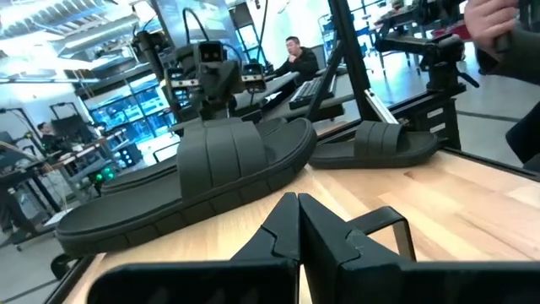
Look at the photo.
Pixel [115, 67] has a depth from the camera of 5050 mm.
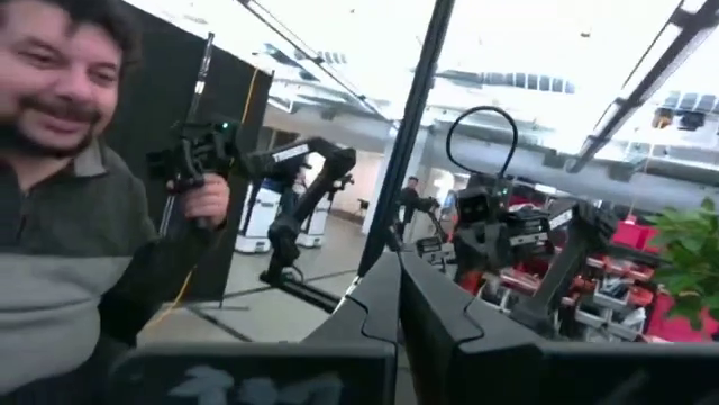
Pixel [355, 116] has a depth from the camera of 4717 mm.
